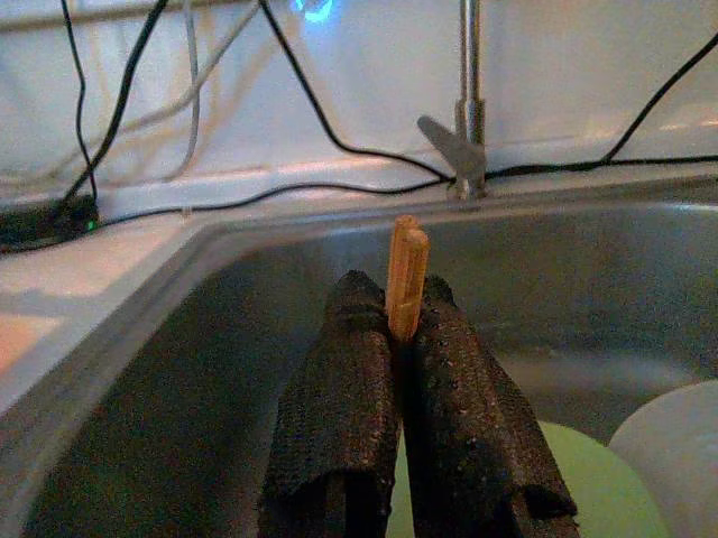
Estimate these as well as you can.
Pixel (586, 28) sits 16.9 in from the camera.
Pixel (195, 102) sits 17.6 in from the camera.
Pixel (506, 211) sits 16.1 in from the camera.
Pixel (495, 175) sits 18.8 in from the camera.
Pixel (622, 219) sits 15.6 in from the camera.
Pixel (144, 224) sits 18.8 in from the camera.
